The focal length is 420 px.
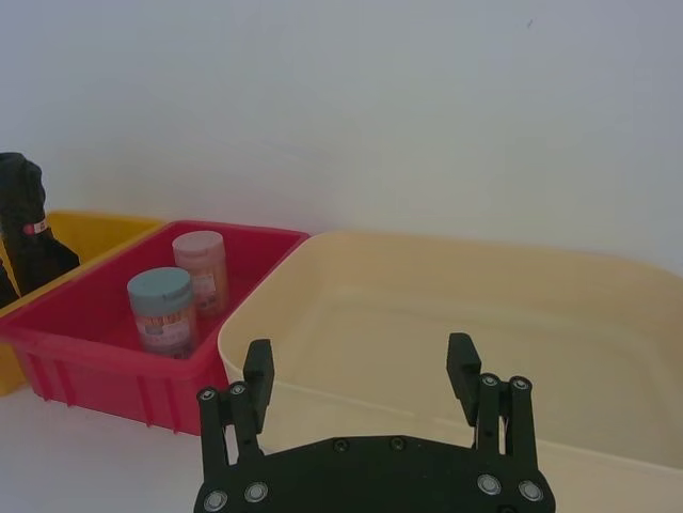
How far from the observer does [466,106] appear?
388 millimetres

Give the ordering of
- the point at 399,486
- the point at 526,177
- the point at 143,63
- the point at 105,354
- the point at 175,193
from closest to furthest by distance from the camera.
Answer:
1. the point at 399,486
2. the point at 105,354
3. the point at 526,177
4. the point at 143,63
5. the point at 175,193

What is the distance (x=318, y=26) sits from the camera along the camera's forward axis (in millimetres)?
395

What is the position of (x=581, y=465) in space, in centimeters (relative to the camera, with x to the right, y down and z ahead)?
(11.1, 9.8, 19.5)

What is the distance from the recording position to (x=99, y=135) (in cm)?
51.5

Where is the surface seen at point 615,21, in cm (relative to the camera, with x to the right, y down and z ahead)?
(21.7, -18.7, 33.1)

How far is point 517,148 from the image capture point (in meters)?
0.390

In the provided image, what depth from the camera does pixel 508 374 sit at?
1.194 feet

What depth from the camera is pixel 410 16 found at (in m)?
0.371

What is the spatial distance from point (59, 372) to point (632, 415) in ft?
1.434

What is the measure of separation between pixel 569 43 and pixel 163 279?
1.283 ft

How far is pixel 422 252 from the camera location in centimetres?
44.8

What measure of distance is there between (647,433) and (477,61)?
12.90 inches

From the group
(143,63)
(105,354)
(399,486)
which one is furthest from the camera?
(143,63)

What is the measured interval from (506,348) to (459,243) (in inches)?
4.47

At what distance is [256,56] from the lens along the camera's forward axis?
42.4 cm

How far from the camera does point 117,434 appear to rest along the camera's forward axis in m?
0.307

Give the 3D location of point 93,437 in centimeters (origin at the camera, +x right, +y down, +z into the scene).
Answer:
(-18.4, 13.3, 30.5)

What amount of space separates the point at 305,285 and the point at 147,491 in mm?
223

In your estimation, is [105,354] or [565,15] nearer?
[105,354]

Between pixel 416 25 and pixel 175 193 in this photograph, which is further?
pixel 175 193

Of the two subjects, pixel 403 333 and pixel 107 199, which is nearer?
pixel 403 333

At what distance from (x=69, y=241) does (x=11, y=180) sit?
157 mm
